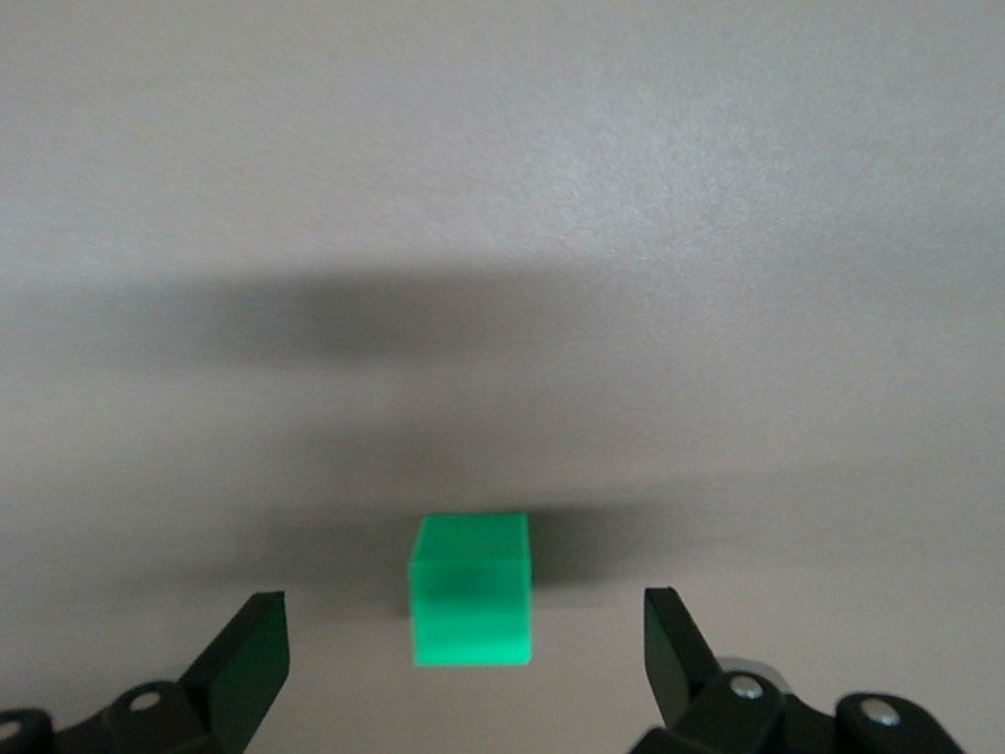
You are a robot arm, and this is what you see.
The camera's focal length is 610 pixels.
- the green cube real width (centimeters): 3.5
- the green cube camera range (centimeters): 17.4
